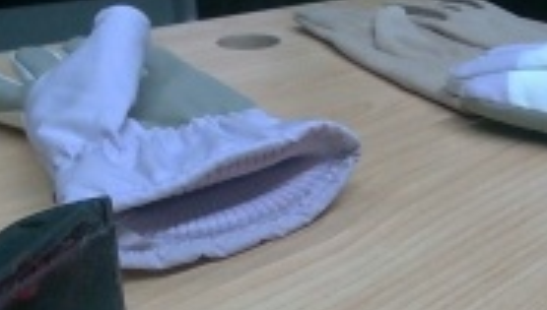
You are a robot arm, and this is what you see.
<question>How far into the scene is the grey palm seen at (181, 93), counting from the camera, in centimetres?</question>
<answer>The photo places the grey palm seen at (181, 93) at a depth of 33.4 centimetres.</answer>
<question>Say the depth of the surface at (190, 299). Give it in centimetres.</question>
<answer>The depth of the surface at (190, 299) is 22.0 centimetres.</answer>
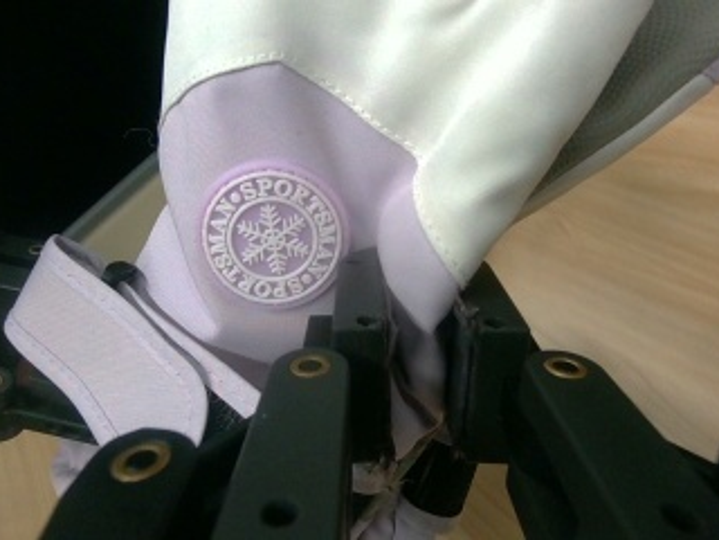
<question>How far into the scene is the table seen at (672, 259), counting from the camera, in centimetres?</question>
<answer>The photo places the table seen at (672, 259) at a depth of 27.0 centimetres.</answer>
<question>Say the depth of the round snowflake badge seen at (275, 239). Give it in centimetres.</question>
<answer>The depth of the round snowflake badge seen at (275, 239) is 9.2 centimetres.</answer>
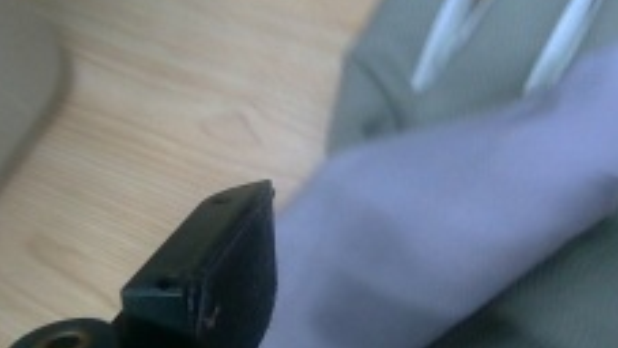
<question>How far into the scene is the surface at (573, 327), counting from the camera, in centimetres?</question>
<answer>The photo places the surface at (573, 327) at a depth of 12.0 centimetres.</answer>
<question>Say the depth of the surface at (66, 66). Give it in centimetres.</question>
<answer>The depth of the surface at (66, 66) is 22.0 centimetres.</answer>
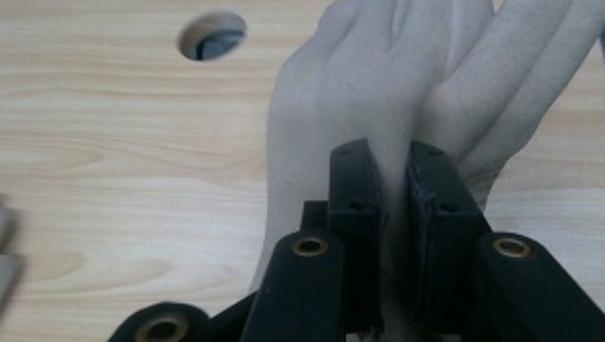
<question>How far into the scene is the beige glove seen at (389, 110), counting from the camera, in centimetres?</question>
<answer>The photo places the beige glove seen at (389, 110) at a depth of 9.7 centimetres.</answer>
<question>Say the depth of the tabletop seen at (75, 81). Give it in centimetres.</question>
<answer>The depth of the tabletop seen at (75, 81) is 31.9 centimetres.</answer>
